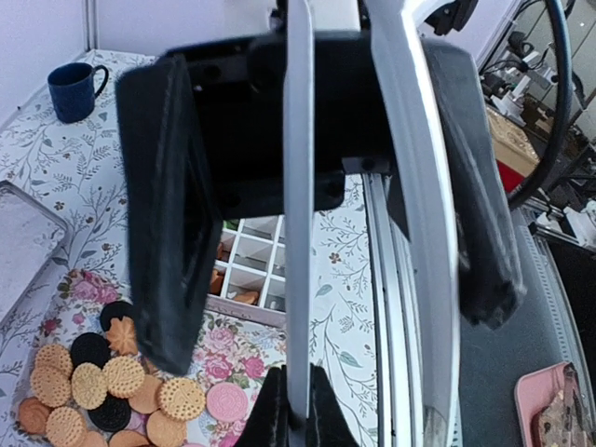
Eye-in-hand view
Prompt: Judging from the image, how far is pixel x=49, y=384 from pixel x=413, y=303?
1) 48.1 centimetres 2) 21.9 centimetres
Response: 1) 48.1 centimetres

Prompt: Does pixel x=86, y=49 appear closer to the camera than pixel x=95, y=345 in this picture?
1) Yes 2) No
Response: 2) No

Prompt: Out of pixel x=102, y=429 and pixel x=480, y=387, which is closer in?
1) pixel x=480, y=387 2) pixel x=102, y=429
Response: 2) pixel x=102, y=429

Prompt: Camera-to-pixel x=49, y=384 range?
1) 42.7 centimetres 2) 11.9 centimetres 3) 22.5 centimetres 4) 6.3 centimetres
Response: 3) 22.5 centimetres

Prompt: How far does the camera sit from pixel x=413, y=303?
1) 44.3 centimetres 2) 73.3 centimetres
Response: 1) 44.3 centimetres

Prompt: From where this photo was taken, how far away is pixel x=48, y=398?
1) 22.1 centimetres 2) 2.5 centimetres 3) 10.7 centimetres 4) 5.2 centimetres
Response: 1) 22.1 centimetres

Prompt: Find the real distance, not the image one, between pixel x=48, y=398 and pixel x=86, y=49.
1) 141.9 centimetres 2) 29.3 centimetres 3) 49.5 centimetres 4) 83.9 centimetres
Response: 4) 83.9 centimetres

